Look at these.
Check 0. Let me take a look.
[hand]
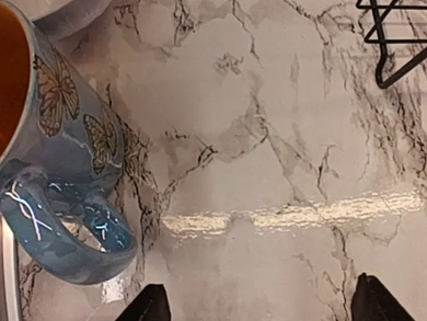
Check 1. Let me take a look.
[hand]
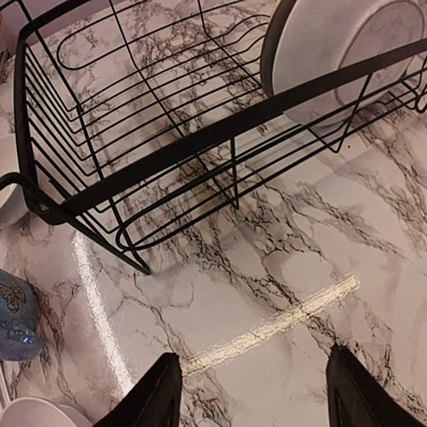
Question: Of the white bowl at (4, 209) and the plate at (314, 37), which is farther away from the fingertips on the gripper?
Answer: the white bowl

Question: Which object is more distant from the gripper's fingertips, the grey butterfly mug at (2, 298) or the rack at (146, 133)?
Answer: the rack

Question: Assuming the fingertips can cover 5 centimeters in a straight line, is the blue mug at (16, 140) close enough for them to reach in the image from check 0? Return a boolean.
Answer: false

